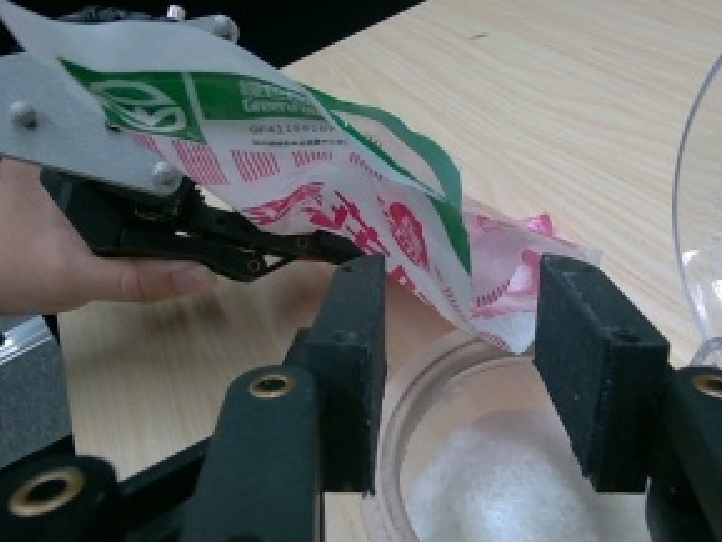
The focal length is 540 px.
<question>Guess how far the spot at pixel 93,238 is from the lens. Measure in cm.</question>
<answer>20.1</answer>
<question>Camera-to-spot at pixel 293,236 range in cm?</question>
<answer>23.1</answer>
<question>is the spot at pixel 590,343 behind the spot at pixel 570,153 depth-wise</question>
<answer>No.</answer>
<question>What is the distance between the camera and the spot at pixel 500,68 in cm?</question>
<answer>41.1</answer>
<question>Say the depth of the spot at pixel 583,295. Measure in cm.</question>
<answer>8.4</answer>
<question>How far into the scene is the spot at pixel 665,271, counting from the camera in cm?</question>
<answer>25.0</answer>
